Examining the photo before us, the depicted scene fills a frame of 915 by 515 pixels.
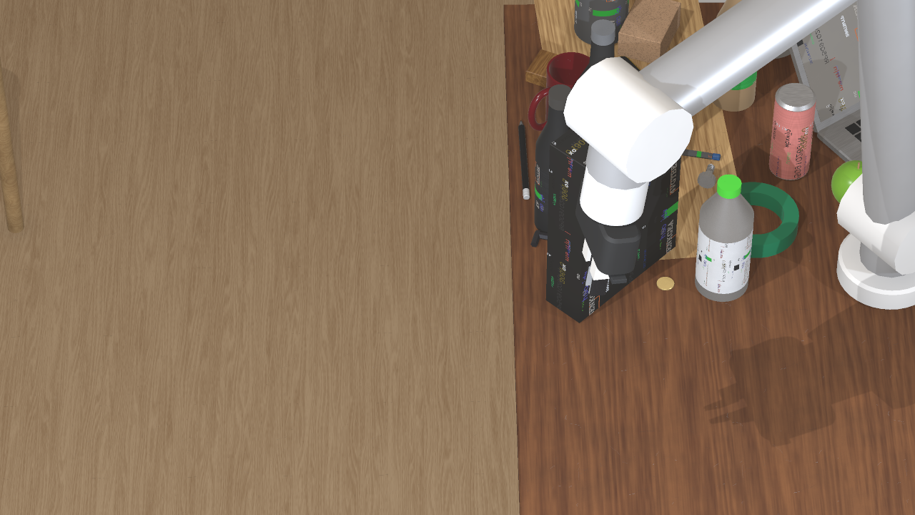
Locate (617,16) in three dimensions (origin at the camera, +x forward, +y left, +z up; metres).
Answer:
(4.489, -0.219, 0.329)

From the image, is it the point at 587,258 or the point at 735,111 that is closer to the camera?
the point at 587,258

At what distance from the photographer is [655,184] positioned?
162.81 inches

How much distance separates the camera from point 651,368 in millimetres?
4124

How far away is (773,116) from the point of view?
429.4 cm

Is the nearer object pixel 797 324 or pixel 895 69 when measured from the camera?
pixel 895 69

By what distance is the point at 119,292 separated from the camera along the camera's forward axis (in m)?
5.446

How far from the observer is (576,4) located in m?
4.500

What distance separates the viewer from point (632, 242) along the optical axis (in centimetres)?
367.1

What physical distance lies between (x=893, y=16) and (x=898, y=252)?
1.333 feet

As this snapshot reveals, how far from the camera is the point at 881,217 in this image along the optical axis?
410.3 cm

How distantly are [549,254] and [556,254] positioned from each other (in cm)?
1.5

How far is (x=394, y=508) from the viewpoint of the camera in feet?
16.831

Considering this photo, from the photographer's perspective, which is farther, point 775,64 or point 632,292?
point 775,64

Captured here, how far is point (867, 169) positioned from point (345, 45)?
195.4 centimetres

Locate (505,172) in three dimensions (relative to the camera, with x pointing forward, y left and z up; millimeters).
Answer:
(5636, -81, 145)

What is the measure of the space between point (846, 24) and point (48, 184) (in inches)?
68.34
